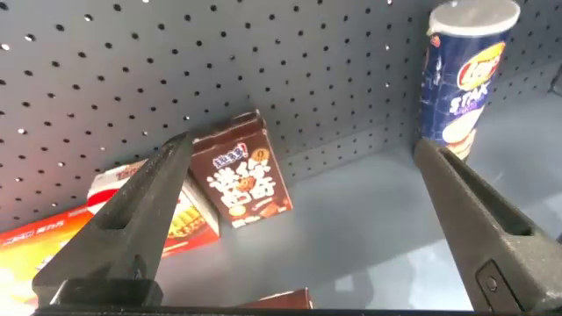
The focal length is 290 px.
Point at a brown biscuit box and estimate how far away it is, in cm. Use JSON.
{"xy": [234, 168], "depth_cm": 33.0}
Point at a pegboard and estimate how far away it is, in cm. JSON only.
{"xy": [127, 71], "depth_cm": 27.7}
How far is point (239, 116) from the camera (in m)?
0.34
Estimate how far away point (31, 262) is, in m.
0.35
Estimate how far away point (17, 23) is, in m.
0.23
